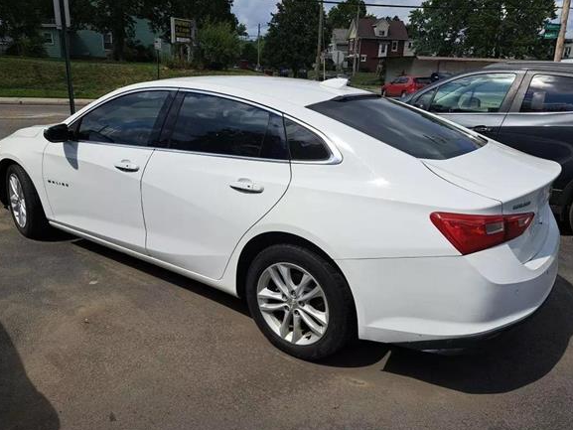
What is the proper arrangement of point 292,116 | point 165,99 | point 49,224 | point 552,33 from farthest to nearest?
point 552,33 → point 49,224 → point 165,99 → point 292,116

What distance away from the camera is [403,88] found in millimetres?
32102

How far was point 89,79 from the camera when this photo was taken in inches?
1072

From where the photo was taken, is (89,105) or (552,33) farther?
(552,33)

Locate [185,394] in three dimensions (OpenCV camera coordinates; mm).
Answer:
(-531, 941, 2675)

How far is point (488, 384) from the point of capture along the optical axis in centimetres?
283

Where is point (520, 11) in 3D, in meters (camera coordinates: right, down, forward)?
(31.72, -27.56, 70.33)

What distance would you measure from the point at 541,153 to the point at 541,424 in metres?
3.38

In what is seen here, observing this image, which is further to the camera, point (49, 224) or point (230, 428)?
point (49, 224)

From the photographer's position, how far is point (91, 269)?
417 cm

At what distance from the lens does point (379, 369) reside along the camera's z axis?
2.94 metres

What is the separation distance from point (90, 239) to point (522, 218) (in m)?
3.19

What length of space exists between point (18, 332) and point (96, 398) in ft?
3.12

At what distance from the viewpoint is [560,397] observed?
2.73m

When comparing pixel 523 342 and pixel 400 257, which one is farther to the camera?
pixel 523 342

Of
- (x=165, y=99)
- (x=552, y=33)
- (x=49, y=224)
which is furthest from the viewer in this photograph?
(x=552, y=33)

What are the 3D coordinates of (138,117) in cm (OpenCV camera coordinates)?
(-108, -71, 374)

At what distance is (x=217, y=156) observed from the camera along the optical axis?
10.5 feet

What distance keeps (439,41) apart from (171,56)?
50271 millimetres

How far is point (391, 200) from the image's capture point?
8.24 ft

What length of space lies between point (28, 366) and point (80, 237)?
5.88 ft

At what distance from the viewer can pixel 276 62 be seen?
6927 centimetres

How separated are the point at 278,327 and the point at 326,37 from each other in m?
78.9
